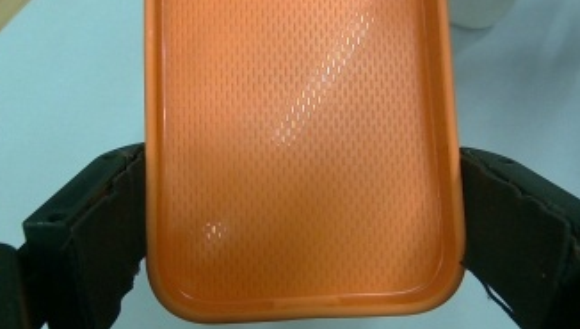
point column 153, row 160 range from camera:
3.4 in
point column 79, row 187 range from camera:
2.8 in
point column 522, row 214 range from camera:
2.8 in
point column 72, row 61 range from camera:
11.7 in
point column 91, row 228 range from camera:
2.6 in
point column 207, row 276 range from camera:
3.5 in
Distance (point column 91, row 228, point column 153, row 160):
1.0 in
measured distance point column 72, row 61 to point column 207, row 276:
11.1 in
